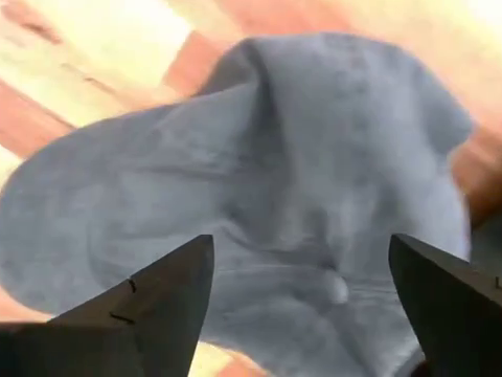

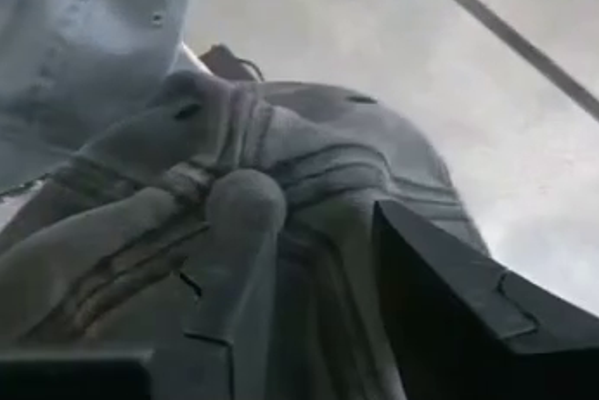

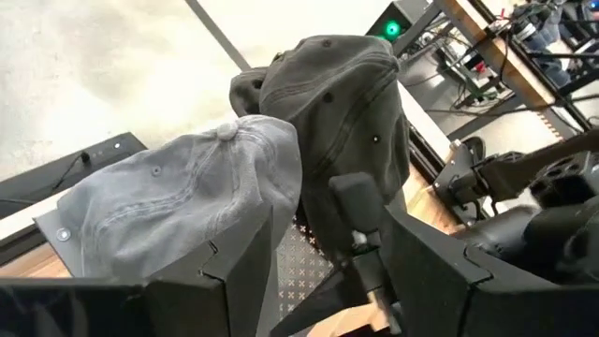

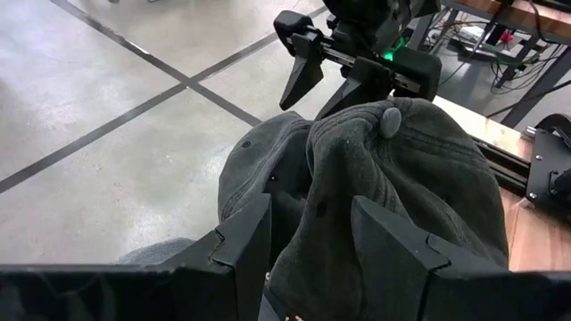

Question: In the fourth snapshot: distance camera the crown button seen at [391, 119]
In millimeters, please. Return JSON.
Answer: {"result_mm": 160}

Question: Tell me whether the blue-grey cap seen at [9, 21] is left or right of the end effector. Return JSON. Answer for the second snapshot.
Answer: {"result": "left"}

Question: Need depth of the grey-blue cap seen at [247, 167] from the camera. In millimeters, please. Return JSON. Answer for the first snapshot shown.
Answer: {"result_mm": 161}

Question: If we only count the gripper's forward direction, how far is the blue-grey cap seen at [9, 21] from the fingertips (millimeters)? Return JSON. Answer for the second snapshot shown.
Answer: {"result_mm": 138}

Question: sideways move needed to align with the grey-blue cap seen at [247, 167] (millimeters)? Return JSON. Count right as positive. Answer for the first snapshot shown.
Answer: {"right_mm": -24}

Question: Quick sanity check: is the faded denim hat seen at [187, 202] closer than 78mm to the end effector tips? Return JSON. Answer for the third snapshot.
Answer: {"result": false}

